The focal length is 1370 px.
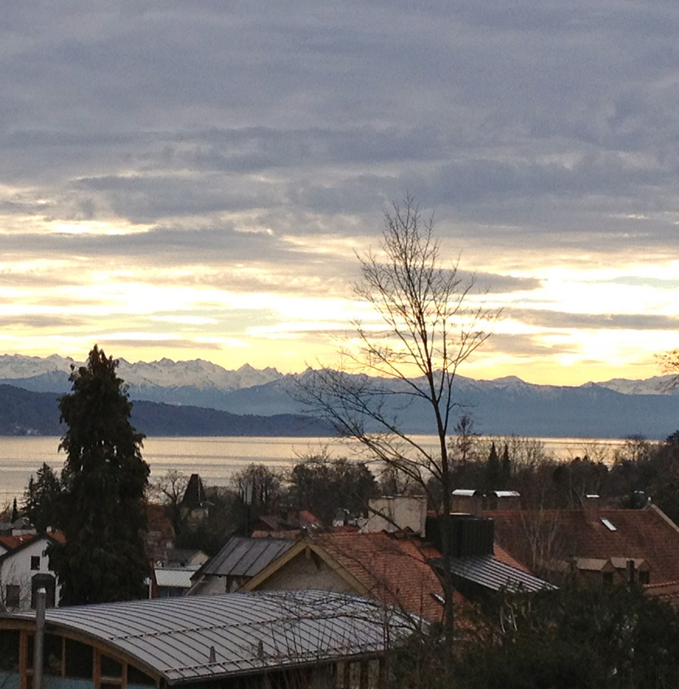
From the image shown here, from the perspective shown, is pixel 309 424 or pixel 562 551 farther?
pixel 562 551

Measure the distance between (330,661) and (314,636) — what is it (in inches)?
376

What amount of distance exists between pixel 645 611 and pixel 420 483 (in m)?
3.92

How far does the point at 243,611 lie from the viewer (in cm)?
2984

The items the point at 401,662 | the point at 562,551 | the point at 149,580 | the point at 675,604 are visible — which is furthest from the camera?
the point at 149,580

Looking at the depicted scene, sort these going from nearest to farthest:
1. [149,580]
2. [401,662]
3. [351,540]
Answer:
[401,662] < [351,540] < [149,580]

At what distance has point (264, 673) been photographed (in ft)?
76.4

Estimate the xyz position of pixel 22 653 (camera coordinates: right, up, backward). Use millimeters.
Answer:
(-6494, -6322, -28047)

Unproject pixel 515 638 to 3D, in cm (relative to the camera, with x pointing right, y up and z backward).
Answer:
(218, -365, -1710)

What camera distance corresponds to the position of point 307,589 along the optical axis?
112 ft

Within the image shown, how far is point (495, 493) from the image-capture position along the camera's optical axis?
256 feet

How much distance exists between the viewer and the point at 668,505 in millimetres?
75577

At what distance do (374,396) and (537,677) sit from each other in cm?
726

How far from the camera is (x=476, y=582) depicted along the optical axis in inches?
1364

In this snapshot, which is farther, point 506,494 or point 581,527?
point 506,494

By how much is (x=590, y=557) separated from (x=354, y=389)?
34.4 meters

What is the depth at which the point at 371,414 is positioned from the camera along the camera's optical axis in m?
21.7

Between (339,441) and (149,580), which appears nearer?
(339,441)

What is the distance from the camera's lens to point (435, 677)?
16.4 meters

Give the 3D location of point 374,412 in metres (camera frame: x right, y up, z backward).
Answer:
(0.56, -1.08, -21.78)

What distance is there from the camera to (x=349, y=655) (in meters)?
22.9

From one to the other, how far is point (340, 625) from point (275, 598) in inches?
60.1

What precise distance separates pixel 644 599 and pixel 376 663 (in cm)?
971
